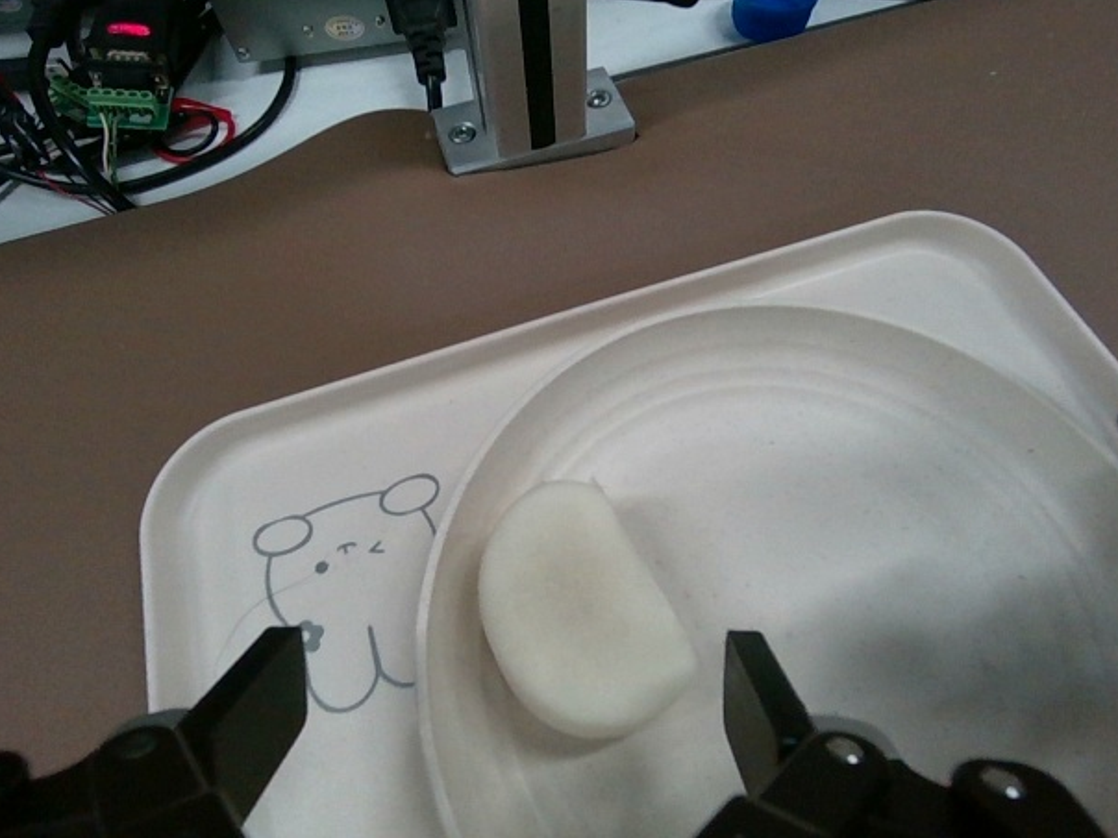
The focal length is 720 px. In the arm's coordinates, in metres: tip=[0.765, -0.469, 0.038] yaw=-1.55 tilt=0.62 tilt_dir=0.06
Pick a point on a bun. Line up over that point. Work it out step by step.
Bun: pixel (580, 609)
Going straight down, the gripper lands at: (514, 673)
Error right in the image: about 0.015 m
Error up in the image: about 0.014 m
Image right, in the arm's axes = (cos(yaw), sin(yaw)) = (cos(-1.55), sin(-1.55)) = (0.021, -1.000)
Image up, in the arm's axes = (-sin(yaw), cos(yaw)) = (1.000, 0.021)
Move = error right * image right + error up * image up = 0.015 * (0.021, -1.000) + 0.014 * (1.000, 0.021) = (0.014, -0.015) m
New position = tip + move = (0.765, -0.469) + (0.014, -0.015) = (0.779, -0.484) m
Distance to move = sqrt(0.014^2 + (-0.015)^2) = 0.021 m
Already lined up (within 0.02 m)? 0.021 >= 0.02, so no
